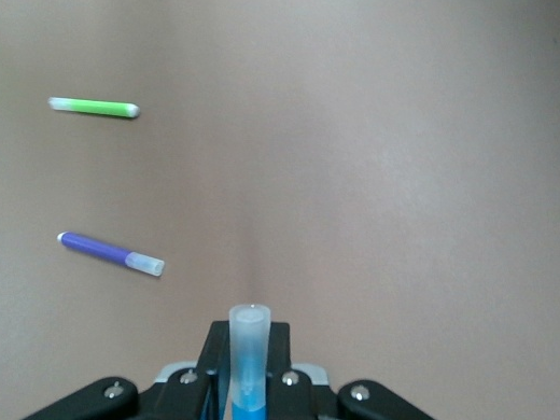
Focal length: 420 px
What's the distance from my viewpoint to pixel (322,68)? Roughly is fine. 17 in
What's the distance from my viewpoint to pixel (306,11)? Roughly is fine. 18 in
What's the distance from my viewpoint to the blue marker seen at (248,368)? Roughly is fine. 6 in
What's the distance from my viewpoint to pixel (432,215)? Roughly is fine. 14 in
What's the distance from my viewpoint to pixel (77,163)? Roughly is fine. 19 in
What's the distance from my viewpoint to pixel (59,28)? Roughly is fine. 23 in
